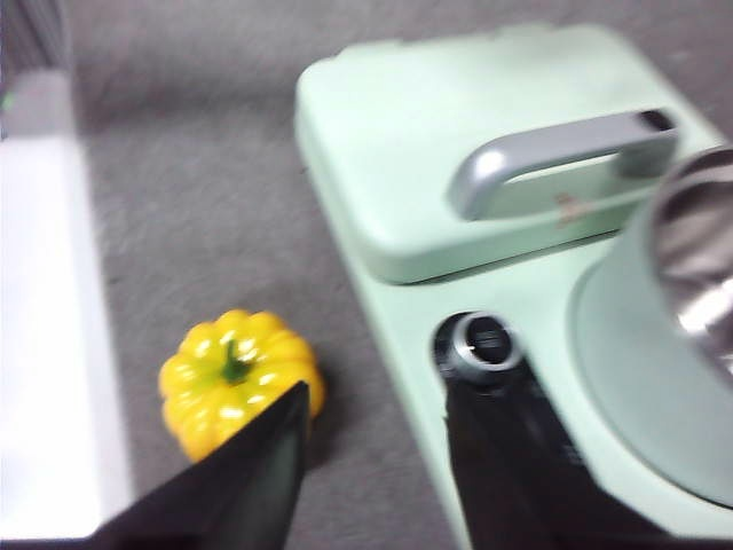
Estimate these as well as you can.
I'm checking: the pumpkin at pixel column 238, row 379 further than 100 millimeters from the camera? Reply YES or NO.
YES

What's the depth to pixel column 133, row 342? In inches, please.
12.4 inches

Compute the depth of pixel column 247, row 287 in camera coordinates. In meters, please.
0.342 meters

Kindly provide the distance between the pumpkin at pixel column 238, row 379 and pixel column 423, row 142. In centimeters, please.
16.8 centimeters

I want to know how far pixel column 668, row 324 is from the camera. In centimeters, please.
20.2 centimeters

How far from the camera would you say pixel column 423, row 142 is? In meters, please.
0.305 meters

